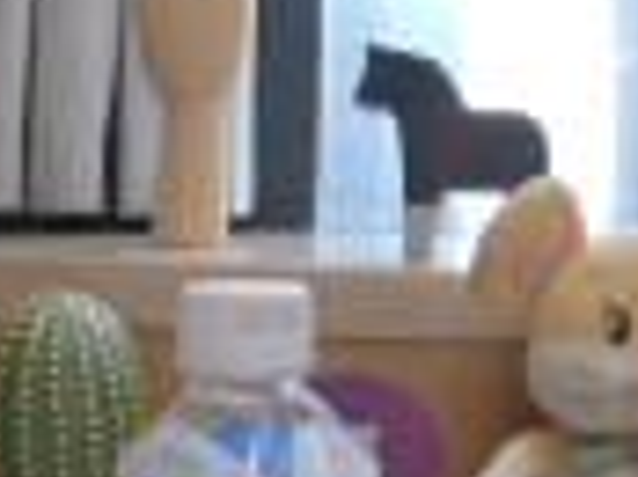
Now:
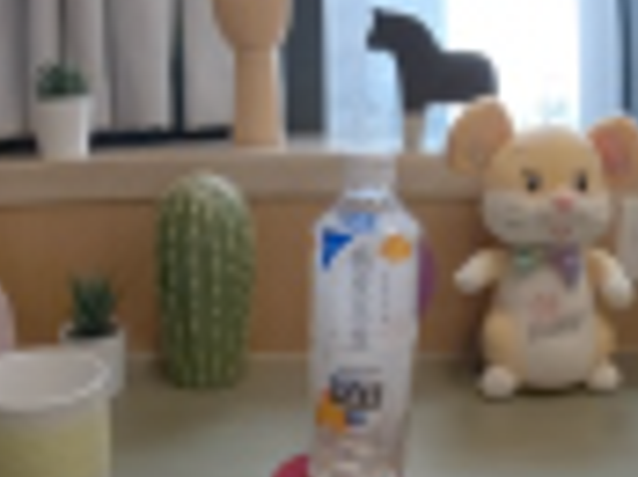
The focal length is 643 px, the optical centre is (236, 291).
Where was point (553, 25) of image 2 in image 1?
[592, 107]
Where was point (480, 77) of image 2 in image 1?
[526, 150]
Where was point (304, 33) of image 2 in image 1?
[290, 104]
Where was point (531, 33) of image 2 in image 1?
[566, 116]
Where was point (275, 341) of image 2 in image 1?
out of view
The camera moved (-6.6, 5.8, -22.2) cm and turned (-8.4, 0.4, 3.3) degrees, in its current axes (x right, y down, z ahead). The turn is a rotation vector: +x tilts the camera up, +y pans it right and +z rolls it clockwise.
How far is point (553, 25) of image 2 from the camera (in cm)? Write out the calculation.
Same point in image 1: (592, 107)
Lens distortion: too large to triangulate
Depth by eye ≈ 113.3 cm
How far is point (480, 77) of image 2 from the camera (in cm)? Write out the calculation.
Same point in image 1: (526, 150)
Lens distortion: too large to triangulate
Depth by eye ≈ 60.1 cm
